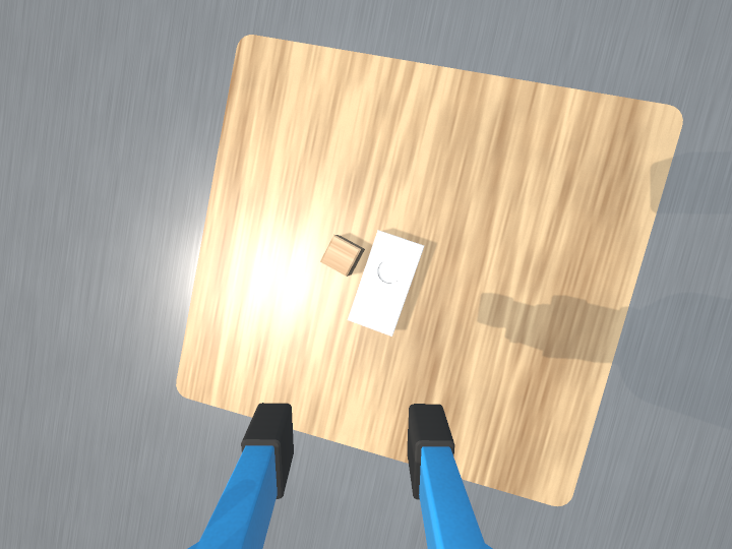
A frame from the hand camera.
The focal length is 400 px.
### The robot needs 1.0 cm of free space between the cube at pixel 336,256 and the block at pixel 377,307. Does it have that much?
Nope.

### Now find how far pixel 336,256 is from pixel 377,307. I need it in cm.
4.7

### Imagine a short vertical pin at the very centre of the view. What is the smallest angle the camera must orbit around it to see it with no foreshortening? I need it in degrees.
81

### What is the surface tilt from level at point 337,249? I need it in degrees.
0

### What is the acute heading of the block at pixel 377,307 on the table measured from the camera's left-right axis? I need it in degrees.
71

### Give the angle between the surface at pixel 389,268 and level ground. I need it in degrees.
0

